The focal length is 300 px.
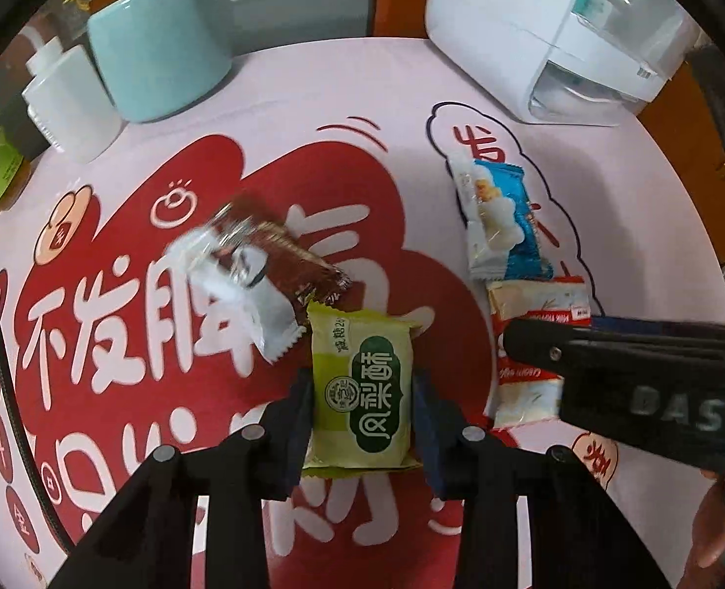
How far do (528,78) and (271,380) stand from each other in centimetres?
24.0

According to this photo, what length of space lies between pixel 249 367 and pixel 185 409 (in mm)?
39

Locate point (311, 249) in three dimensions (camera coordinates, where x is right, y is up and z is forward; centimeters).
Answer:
(-2.4, 2.2, 14.4)

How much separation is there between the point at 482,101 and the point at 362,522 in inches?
11.59

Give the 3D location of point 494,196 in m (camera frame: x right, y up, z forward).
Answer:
(0.069, 0.051, 0.142)

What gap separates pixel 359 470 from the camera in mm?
101

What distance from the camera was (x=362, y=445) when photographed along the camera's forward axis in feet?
0.326

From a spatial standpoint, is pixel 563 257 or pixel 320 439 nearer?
pixel 320 439

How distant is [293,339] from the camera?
12.0 centimetres

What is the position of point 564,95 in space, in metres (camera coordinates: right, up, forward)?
(0.157, 0.155, 0.157)

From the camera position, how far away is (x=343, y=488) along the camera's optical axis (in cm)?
11.0

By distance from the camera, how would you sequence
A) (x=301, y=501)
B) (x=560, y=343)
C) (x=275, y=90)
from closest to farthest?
(x=560, y=343), (x=301, y=501), (x=275, y=90)

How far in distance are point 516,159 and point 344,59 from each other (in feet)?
0.560

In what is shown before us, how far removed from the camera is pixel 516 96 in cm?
16.7

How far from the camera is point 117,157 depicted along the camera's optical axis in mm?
163

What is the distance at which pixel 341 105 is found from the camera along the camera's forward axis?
0.183 m

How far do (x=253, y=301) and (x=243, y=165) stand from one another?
0.308ft

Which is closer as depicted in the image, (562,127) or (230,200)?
(230,200)

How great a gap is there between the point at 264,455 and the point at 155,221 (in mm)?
149

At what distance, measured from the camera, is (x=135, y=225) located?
0.143 m

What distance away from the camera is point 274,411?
0.285ft

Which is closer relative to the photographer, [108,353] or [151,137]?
[108,353]

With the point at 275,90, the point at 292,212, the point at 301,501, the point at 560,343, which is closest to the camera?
the point at 560,343
